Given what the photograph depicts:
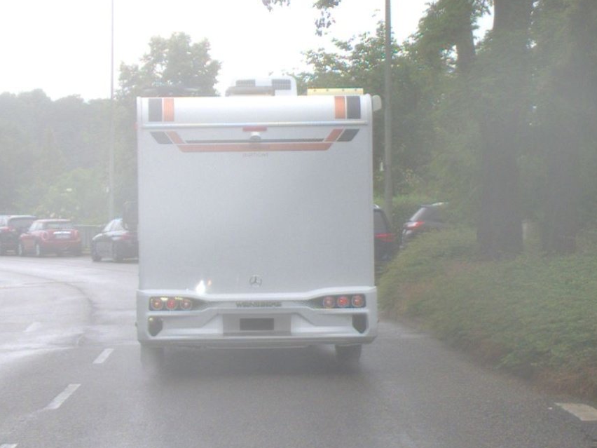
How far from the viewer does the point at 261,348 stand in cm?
2182

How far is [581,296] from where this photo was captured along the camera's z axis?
21.8m

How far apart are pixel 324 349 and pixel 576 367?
255 cm

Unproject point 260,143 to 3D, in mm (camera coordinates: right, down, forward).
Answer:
(-349, -727, 21807)

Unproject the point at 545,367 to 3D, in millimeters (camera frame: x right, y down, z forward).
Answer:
(2187, 1263, 21327)

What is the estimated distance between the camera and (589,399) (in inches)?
763

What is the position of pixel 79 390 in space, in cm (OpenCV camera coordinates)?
(-187, 142, 2051)

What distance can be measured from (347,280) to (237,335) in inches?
44.3

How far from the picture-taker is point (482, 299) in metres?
26.7

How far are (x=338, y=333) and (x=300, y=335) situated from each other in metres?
0.35

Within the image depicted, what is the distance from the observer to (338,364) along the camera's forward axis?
2184cm

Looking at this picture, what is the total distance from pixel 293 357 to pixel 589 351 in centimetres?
303

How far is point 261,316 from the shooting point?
21687 mm

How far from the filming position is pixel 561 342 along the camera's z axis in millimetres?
20696

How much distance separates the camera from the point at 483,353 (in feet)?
82.2

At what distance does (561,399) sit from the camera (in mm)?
19378
